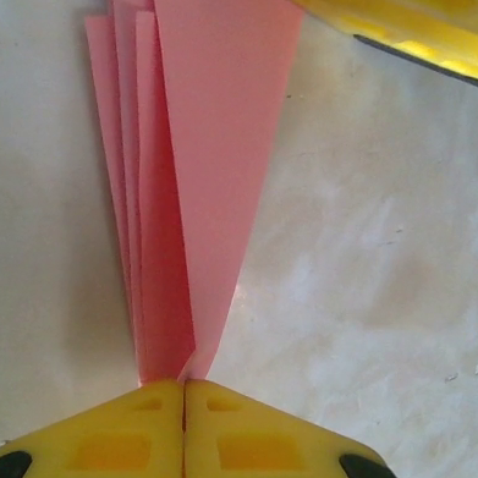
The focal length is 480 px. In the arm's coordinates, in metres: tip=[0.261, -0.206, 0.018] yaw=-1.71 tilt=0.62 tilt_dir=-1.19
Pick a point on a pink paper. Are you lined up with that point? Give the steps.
Pink paper: at (229, 32)
Going straight down, the gripper lands at: (171, 392)
Offset right in the image ≈ 0.007 m
Offset up in the image ≈ 0.070 m
Image right, in the arm's axes = (cos(yaw), sin(yaw)) = (cos(-1.71), sin(-1.71)) = (-0.139, -0.990)
Image up, in the arm's axes = (-sin(yaw), cos(yaw)) = (0.990, -0.139)
Move = offset right * image right + offset up * image up = 0.007 * (-0.139, -0.990) + 0.070 * (0.990, -0.139) = (0.068, -0.017) m
New position = tip + move = (0.261, -0.206) + (0.068, -0.017) = (0.329, -0.223) m
Distance to move = sqrt(0.068^2 + (-0.017)^2) = 0.070 m
Lined up (within 0.02 m)? 0.070 >= 0.02, so no
